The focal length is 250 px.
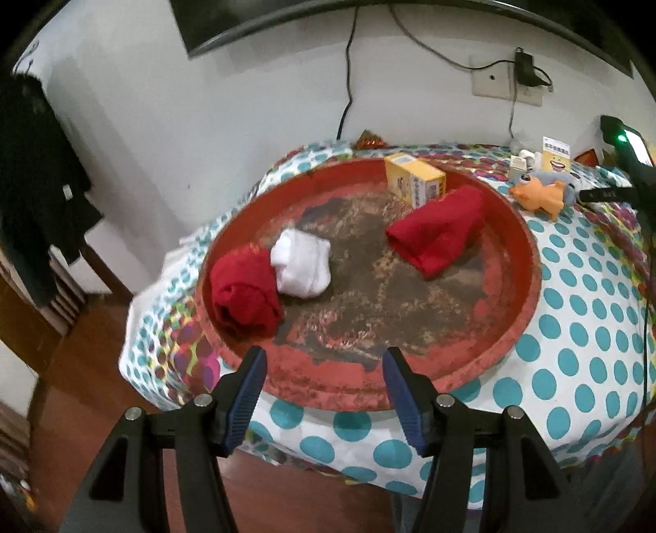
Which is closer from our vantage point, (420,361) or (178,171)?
(420,361)

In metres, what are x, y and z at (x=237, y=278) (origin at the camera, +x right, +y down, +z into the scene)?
(-0.064, -0.004, 0.181)

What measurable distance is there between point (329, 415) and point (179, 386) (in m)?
0.258

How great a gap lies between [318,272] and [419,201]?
151mm

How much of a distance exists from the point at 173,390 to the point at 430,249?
1.385ft

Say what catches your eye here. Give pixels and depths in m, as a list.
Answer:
- red tray (529, 287): 0.133 m
- white roll (302, 269): 0.201 m
- yellow box (414, 181): 0.247 m

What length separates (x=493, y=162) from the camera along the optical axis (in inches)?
13.35

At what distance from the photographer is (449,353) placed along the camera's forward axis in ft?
0.518

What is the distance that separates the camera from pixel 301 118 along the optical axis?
0.446 metres

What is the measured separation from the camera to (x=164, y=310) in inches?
16.29

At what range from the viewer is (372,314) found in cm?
19.7

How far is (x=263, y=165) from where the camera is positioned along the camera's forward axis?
545 millimetres

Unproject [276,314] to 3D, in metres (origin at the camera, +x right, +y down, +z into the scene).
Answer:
(-0.039, 0.025, 0.202)

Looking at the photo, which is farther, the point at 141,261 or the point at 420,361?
the point at 141,261

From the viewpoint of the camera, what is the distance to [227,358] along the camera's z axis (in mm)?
153

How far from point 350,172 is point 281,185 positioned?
10.0 centimetres

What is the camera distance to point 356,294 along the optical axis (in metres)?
0.214

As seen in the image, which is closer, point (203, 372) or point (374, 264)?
point (203, 372)
